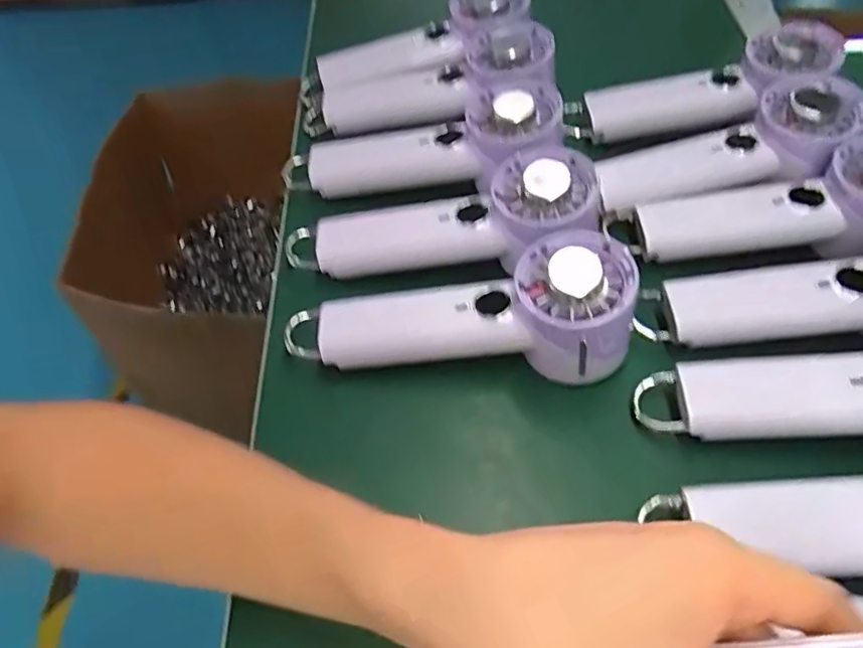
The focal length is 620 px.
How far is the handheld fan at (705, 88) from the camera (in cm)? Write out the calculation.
Edges: (566, 135), (843, 38)
True span ~ 21.1 cm
Apparent span = sqrt((843 - 566)**2 + (135 - 38)**2) = 293 px
Distance from the camera = focal length * true span / apparent span = 620 * 21.1 / 293 = 44.6 cm
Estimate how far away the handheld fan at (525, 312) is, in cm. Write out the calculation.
Edges: (291, 317), (634, 314)
True span ~ 19.6 cm
Apparent span = sqrt((634 - 291)**2 + (317 - 314)**2) = 343 px
Distance from the camera = focal length * true span / apparent span = 620 * 19.6 / 343 = 35.4 cm
